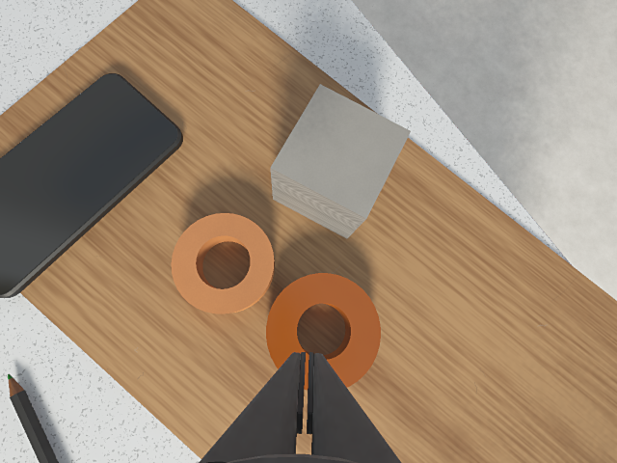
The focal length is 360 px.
> Is pixel (x=266, y=258) in excess of 0.1m from the lens?
A. Yes B. No
A. Yes
> 0.5m: is the phone at pixel (x=76, y=175) farther than that from the camera?
A. No B. Yes
A. No
> How far is the block at pixel (x=335, y=161) from me, looking through this camera?
A. 0.192m B. 0.128m C. 0.287m D. 0.085m
A. 0.192m
> depth check: pixel (x=251, y=236) beyond pixel (x=473, y=95)?
A. No B. Yes
A. No
> Is pixel (x=436, y=255) more distant from the camera than 0.2m?
A. Yes B. No
A. Yes
> Distance from camera to pixel (x=381, y=312): does it exceed 0.3m?
A. No B. Yes
A. No
